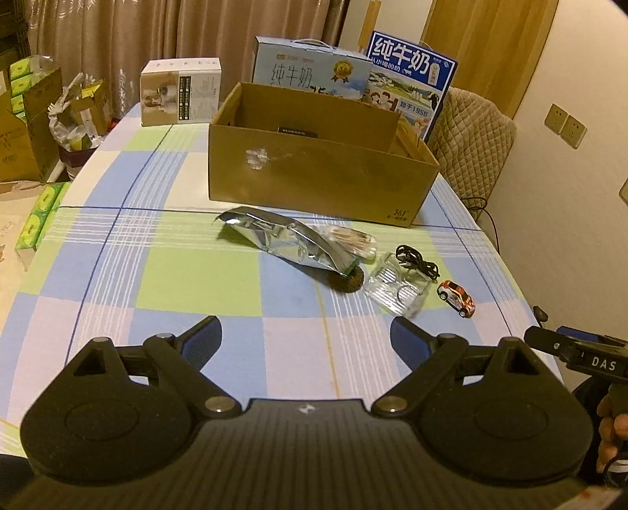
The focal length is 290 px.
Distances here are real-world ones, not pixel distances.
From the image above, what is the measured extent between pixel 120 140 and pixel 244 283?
1.465ft

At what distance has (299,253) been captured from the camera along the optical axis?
35.4cm

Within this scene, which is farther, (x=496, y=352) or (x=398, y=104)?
(x=398, y=104)

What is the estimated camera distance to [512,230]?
88.5 centimetres

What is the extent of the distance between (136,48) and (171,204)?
4.497 feet

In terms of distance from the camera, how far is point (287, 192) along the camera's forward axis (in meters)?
0.42

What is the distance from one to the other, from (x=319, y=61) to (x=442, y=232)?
0.45 m

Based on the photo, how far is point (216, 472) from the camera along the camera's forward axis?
1.54 inches

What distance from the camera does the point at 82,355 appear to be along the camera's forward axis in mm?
68

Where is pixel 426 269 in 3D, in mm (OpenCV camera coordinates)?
(165, 28, 382)

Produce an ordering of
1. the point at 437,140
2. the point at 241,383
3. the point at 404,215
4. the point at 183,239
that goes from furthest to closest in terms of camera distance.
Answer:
the point at 437,140 > the point at 404,215 > the point at 183,239 > the point at 241,383

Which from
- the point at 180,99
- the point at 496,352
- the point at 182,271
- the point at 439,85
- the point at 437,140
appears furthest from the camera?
the point at 437,140

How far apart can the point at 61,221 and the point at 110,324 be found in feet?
0.72

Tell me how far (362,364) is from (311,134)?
0.44 m

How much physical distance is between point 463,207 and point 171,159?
608mm

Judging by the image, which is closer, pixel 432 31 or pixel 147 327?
pixel 147 327

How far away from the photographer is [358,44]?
0.96m

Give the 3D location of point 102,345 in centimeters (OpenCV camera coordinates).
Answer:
(-6.7, 3.1, 7.5)

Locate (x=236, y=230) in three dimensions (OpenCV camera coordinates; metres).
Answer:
(-0.097, -0.025, 0.395)

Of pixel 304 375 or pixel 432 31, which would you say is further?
pixel 432 31

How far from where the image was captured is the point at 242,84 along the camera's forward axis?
0.48 meters

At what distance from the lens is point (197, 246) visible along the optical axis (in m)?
0.36

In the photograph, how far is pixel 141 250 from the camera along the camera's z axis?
33.7 cm
